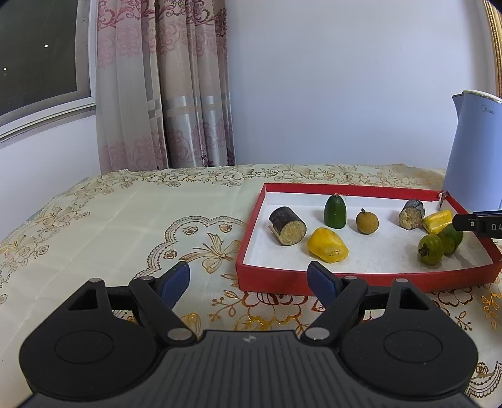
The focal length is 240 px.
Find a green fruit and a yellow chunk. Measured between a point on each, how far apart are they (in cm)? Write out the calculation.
Green fruit: at (335, 210), depth ≈ 27.9 cm
Yellow chunk: at (325, 243), depth ≈ 22.7 cm
Gap across the image ≈ 4.5 cm
Depth gap = 27.9 - 22.7 = 5.2 cm
Straight-line distance = √(gap across the image² + depth gap²) = √(4.5² + 5.2²) = 6.9 cm
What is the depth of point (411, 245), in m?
0.243
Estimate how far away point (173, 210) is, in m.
0.359
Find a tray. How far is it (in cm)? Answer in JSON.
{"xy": [380, 257], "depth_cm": 23.3}
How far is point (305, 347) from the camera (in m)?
0.054
